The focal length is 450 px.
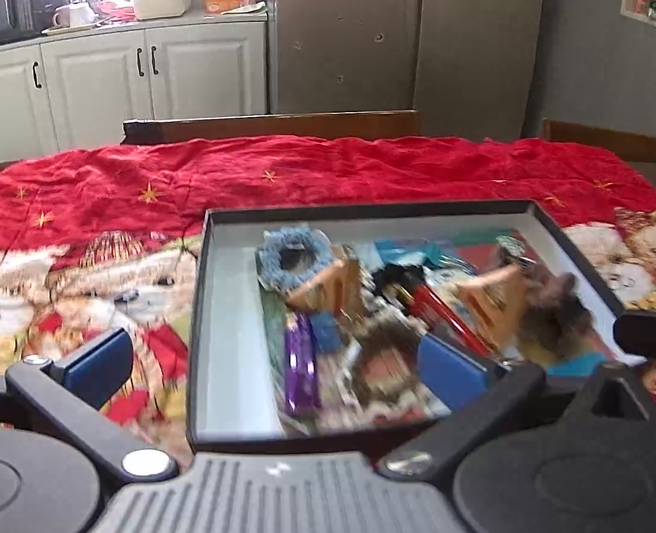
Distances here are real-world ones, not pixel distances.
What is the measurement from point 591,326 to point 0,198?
62.4 cm

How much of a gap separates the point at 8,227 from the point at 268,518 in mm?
480

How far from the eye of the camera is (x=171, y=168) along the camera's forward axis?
498 millimetres

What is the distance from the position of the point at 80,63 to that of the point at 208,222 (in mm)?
1533

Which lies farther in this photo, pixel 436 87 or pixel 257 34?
pixel 257 34

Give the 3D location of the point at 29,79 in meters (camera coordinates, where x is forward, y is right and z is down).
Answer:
(1.394, -1.181, -0.729)

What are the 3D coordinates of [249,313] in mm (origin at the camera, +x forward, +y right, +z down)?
(329, -57, 35)

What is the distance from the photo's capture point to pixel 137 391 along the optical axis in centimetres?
26.8

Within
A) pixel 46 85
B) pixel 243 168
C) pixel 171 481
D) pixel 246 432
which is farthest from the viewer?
pixel 46 85

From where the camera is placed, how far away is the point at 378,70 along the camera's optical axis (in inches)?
51.44

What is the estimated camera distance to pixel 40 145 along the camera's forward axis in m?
1.582

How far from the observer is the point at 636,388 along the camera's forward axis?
0.263 feet

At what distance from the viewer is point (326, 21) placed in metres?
1.190

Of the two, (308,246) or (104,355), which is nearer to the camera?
(104,355)

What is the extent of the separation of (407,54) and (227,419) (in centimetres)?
131.3

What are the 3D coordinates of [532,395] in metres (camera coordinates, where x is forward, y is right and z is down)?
(0.087, 0.044, 0.028)

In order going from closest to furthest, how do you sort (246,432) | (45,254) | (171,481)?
(171,481), (246,432), (45,254)

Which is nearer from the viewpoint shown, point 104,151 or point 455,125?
point 104,151

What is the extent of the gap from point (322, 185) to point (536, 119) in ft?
4.438

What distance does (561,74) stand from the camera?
4.297 ft

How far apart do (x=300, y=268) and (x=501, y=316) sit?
16.4cm

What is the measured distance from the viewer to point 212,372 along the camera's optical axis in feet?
0.944

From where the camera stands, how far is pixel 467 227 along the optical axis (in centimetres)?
41.8
